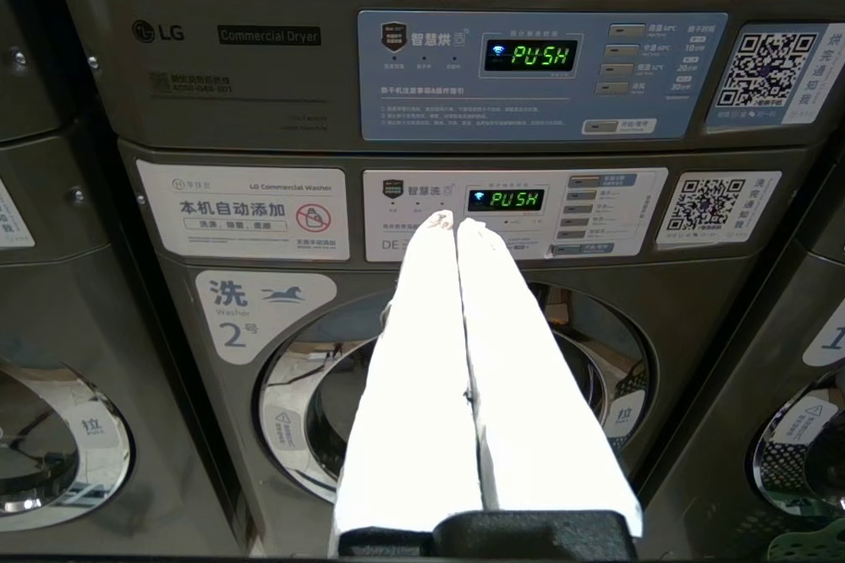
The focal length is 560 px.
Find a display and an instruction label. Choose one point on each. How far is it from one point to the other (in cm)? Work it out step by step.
Display: pixel (514, 56), depth ~ 42.4 cm
Instruction label: pixel (232, 212), depth ~ 51.5 cm
Gap in the image plane ~ 26.8 cm
Depth gap = 51.5 - 42.4 = 9.1 cm
Distance = sqrt(gap in the image plane**2 + depth gap**2) = sqrt(26.8**2 + 9.1**2) = 28.3 cm
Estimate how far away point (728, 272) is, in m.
0.607
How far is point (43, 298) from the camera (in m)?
0.596
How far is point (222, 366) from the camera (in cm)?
66.8
